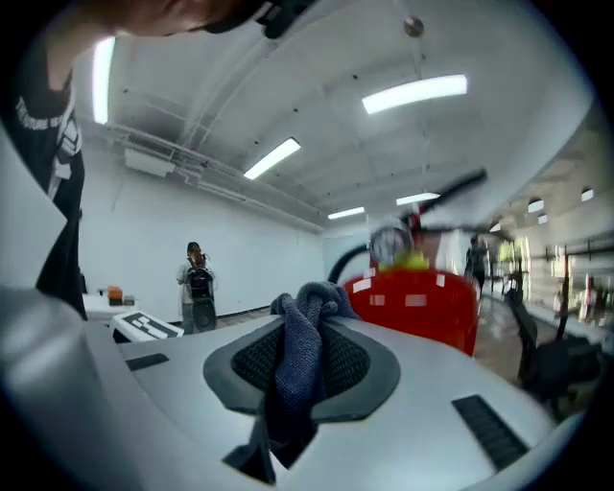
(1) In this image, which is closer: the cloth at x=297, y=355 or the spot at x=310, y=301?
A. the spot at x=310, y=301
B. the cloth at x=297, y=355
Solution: B
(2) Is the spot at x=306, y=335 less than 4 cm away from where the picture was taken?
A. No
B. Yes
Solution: A
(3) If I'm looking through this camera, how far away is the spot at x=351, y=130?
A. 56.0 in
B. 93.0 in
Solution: B
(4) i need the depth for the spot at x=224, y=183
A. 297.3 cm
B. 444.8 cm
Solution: A
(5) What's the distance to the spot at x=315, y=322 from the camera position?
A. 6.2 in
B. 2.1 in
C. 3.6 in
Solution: C
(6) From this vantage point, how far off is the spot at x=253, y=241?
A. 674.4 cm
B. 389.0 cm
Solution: B
